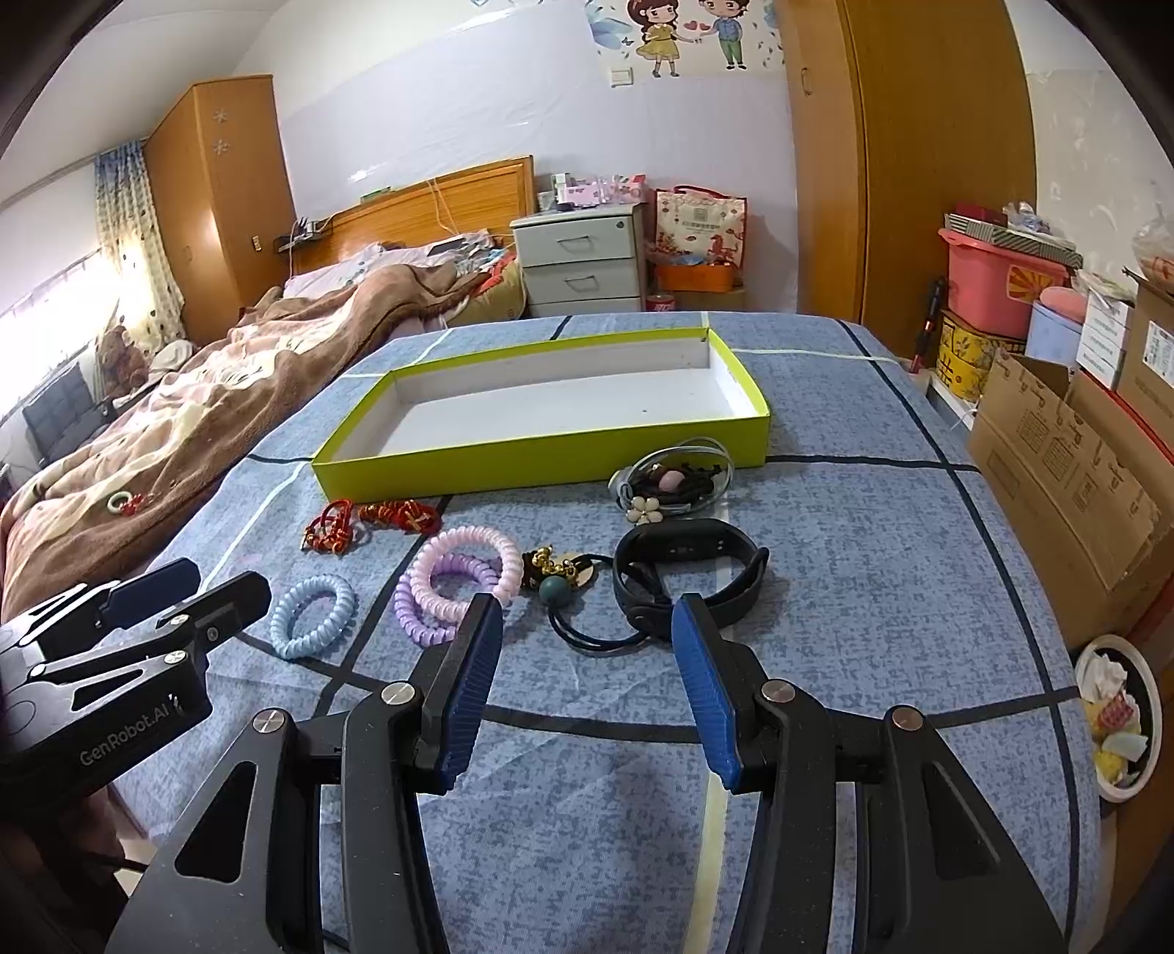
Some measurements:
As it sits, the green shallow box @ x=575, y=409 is 3 cm tall.
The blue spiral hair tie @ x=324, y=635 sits 18 cm from the camera.
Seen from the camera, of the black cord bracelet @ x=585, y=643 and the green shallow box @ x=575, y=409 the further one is the green shallow box.
